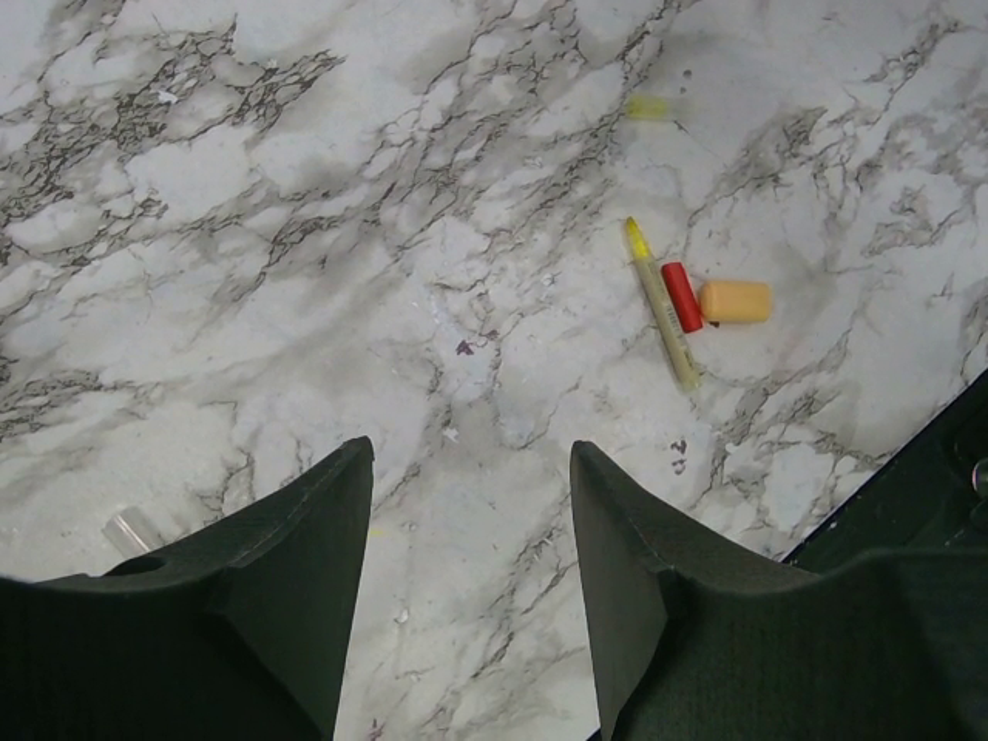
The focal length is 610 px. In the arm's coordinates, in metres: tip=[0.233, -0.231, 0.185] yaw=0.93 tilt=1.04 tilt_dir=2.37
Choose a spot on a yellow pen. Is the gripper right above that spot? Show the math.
Yellow pen: at (667, 320)
Where the gripper would land: (413, 462)
Gap right in the picture: about 0.140 m
Gap up in the picture: about 0.080 m
Picture right, in the arm's axes = (cos(yaw), sin(yaw)) = (cos(0.93), sin(0.93)) = (0.598, 0.802)
Picture up, in the arm's axes = (-sin(yaw), cos(yaw)) = (-0.802, 0.598)
Move = gap right * picture right + gap up * picture up = 0.140 * (0.598, 0.802) + 0.080 * (-0.802, 0.598) = (0.020, 0.160) m
New position = tip + move = (0.233, -0.231) + (0.020, 0.160) = (0.253, -0.071) m
Distance to move = sqrt(0.020^2 + 0.160^2) = 0.161 m
Lined up (within 0.02 m)? 0.161 >= 0.02, so no
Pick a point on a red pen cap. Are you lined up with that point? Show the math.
Red pen cap: at (673, 274)
Where the gripper would land: (413, 462)
Gap right in the picture: about 0.146 m
Gap up in the picture: about 0.107 m
Picture right, in the arm's axes = (cos(yaw), sin(yaw)) = (cos(0.93), sin(0.93)) = (0.598, 0.802)
Picture up, in the arm's axes = (-sin(yaw), cos(yaw)) = (-0.802, 0.598)
Move = gap right * picture right + gap up * picture up = 0.146 * (0.598, 0.802) + 0.107 * (-0.802, 0.598) = (0.001, 0.181) m
New position = tip + move = (0.233, -0.231) + (0.001, 0.181) = (0.234, -0.050) m
Distance to move = sqrt(0.001^2 + 0.181^2) = 0.181 m
Lined up (within 0.02 m)? 0.181 >= 0.02, so no
